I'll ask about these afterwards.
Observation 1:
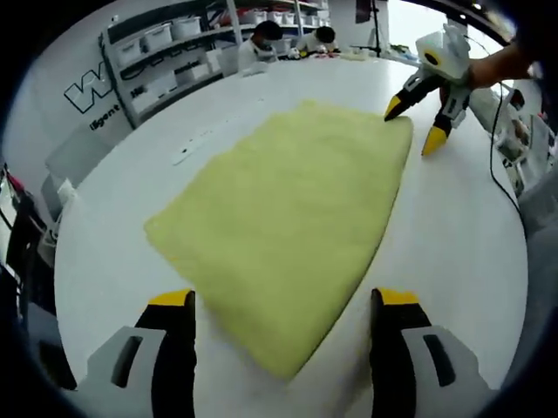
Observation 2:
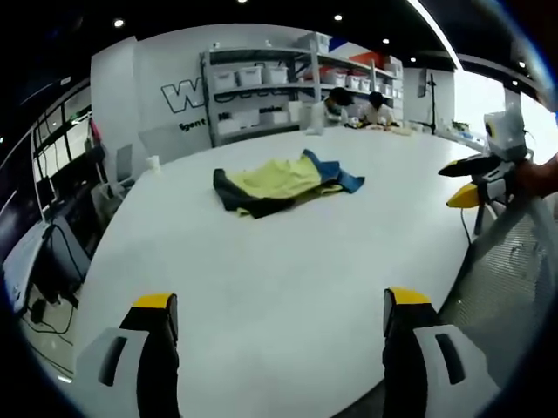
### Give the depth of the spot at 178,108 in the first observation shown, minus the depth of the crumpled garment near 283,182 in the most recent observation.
11.9 cm

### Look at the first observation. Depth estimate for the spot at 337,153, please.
roughly 20.6 cm

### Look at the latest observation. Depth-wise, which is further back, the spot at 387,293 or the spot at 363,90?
the spot at 363,90

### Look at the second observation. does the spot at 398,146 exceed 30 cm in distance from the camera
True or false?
true

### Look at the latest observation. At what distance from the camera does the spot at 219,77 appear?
roughly 166.7 cm

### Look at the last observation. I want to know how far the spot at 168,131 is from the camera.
roughly 108.4 cm

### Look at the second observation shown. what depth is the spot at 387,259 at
roughly 22.1 cm

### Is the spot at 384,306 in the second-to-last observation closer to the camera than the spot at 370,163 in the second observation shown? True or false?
true

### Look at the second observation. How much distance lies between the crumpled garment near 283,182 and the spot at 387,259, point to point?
roughly 28.0 cm

